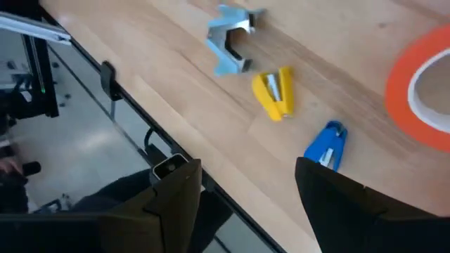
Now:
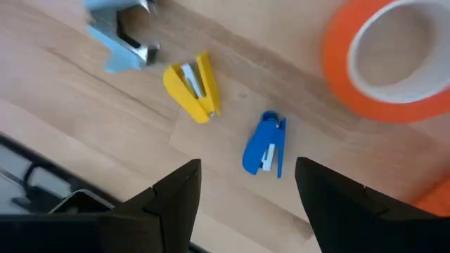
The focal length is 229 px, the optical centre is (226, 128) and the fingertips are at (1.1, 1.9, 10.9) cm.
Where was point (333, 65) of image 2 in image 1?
[393, 91]
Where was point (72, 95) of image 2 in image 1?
[187, 85]
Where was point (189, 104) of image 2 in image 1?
[268, 105]
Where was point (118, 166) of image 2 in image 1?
[205, 142]
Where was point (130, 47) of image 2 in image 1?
[232, 57]
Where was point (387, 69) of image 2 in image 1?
out of view
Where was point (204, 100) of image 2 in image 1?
[280, 103]
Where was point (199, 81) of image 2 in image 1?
[279, 89]
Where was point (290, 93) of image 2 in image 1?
[356, 109]
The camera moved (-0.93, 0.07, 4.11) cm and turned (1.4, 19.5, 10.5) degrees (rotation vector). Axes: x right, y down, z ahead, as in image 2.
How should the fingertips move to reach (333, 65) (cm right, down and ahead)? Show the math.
In image 1: (393, 91)
Lens distortion: small
Without the rotation = (393, 91) rotated by (-1.4, -19.5, -10.5) degrees = (287, 83)
Disparity in x = 287 - 333 = -46 px
Pixels from centre = 287 - 226 = 61 px
Depth = (focal length · move right - pixels from centre · move ahead) / disparity = (229 · (-0.93) - 61 · 4.11) / (-46) = (-212.97 - 250.71) / (-46) = -463.68 / (-46) = 10.1 cm
Right of the camera = (x - centre x) · depth / focal length = (333 - 226) · 10.1 / 229 = 4.7 cm
Down from the camera = (y - centre y) · depth / focal length = (65 - 128) · 10.1 / 229 = -2.8 cm
From the fingertips = (right, down, depth) - fingertips = (4.7, -2.8, 10.1) - (1.1, 1.9, 10.9) = (3.6, -4.7, -0.8) cm
If I closed now, would that point be between the fingertips? no
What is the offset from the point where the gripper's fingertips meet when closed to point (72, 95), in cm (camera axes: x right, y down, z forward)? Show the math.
In image 1: (187, 85)
Lens distortion: small, but the parallax is too slight for a reliable depth
Estimated depth ≈ 18.0 cm
Right of the camera = (x - centre x) · depth / focal length = (72 - 226) · 18.0 / 229 = -12.1 cm
Down from the camera = (y - centre y) · depth / focal length = (95 - 128) · 18.0 / 229 = -2.6 cm
From the fingertips = (right, down, depth) - fingertips = (-12.1, -2.6, 18.0) - (1.1, 1.9, 10.9) = (-13.2, -4.5, 7.1) cm
If I closed now, would that point be between the fingertips? no
